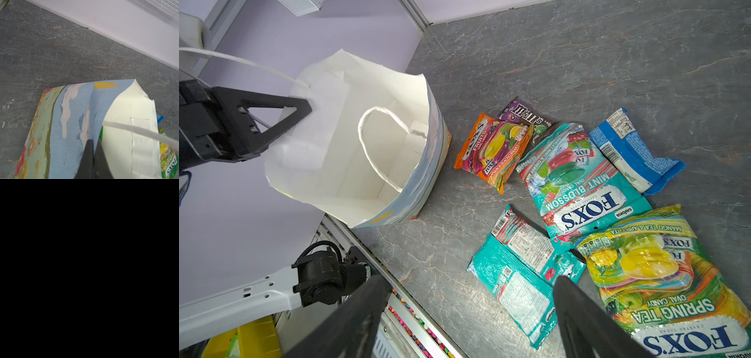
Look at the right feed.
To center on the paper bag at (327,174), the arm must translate left.
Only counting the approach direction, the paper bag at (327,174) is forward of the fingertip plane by 20.1 cm.
